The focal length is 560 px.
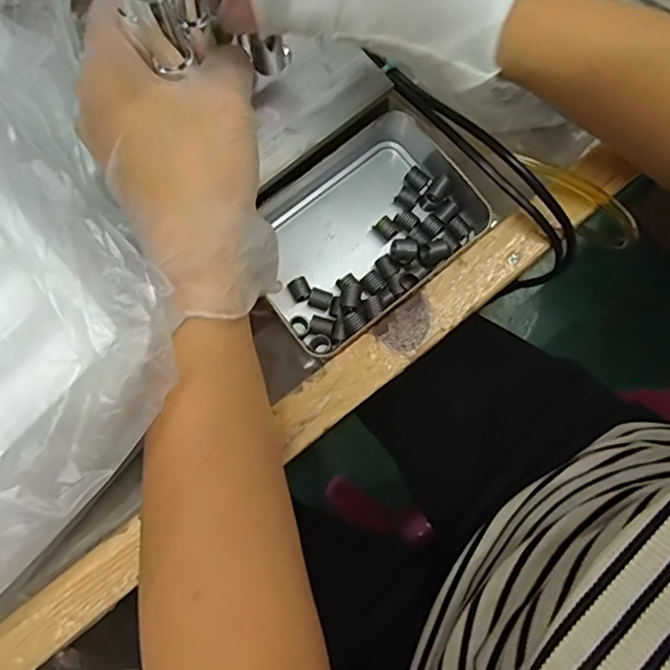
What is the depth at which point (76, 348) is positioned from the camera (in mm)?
187

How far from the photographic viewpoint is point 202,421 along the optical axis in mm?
219

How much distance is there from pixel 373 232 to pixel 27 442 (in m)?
0.216

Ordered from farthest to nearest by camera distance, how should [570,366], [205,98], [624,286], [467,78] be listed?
[624,286] > [570,366] > [467,78] > [205,98]

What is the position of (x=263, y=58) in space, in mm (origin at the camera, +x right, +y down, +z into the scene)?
(-36, -140, 283)

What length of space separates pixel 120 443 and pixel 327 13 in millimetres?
189

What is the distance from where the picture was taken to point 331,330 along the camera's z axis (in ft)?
1.039

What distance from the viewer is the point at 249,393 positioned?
0.248 metres

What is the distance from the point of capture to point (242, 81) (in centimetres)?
24.5

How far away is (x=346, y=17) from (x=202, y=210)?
102 mm

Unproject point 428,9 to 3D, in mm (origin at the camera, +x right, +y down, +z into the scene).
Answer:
(38, -132, 226)

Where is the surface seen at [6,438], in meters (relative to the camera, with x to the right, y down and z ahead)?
(-0.113, 0.036, 0.192)

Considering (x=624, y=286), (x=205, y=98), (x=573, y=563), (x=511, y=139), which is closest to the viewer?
(x=205, y=98)

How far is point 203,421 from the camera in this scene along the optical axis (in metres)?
0.220

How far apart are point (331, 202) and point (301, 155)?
1.85 inches

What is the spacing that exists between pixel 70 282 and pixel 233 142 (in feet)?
0.278

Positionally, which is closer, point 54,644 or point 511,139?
point 54,644

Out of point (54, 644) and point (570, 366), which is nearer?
point (54, 644)

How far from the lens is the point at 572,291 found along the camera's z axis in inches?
39.53

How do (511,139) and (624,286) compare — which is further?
(624,286)

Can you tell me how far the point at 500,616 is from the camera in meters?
0.320

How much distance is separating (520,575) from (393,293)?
0.180 metres

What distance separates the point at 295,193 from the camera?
34.0cm
